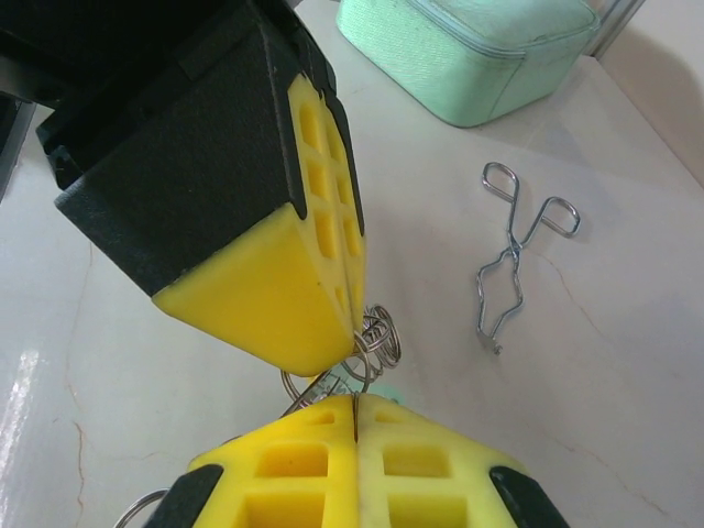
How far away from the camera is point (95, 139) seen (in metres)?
0.096

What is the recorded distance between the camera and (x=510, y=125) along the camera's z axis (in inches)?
19.11

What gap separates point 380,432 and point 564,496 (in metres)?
0.247

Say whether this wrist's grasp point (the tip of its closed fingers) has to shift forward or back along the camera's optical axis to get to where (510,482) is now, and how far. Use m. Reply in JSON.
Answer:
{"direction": "back", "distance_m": 0.034}

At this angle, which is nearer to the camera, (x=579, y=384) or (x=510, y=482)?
(x=510, y=482)

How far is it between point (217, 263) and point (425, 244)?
0.912 ft

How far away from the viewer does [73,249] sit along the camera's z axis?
0.262 m

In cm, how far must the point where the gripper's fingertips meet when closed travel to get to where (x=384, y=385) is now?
17.8

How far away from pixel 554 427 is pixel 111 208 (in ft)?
0.960

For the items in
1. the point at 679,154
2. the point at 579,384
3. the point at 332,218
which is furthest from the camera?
the point at 679,154

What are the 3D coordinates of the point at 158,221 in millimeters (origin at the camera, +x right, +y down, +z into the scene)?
(-37, -8, 83)

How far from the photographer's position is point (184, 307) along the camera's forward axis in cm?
8.3

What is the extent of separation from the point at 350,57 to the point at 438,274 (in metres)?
0.287

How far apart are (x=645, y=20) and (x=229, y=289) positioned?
82.1cm

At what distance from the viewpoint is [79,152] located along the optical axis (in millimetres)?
98

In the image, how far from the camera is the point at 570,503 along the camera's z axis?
25.5 cm

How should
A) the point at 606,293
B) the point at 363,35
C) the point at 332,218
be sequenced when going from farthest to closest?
the point at 363,35 → the point at 606,293 → the point at 332,218

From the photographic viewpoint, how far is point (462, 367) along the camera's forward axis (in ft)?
0.947

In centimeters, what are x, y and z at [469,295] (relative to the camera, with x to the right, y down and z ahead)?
(9.0, 2.4, 32.6)

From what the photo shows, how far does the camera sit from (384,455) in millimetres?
69

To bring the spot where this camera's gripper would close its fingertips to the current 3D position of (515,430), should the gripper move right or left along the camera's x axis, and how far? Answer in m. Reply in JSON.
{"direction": "right", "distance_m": 0.104}

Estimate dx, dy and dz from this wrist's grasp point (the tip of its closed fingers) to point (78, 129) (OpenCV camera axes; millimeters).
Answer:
(-62, -64, 2)

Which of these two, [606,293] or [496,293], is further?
[606,293]

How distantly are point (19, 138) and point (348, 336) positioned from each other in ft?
1.058

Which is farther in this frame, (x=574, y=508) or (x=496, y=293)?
(x=496, y=293)

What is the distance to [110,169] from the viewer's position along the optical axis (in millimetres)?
86

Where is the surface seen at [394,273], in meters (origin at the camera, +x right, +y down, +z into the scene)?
(0.033, 0.007, 0.319)
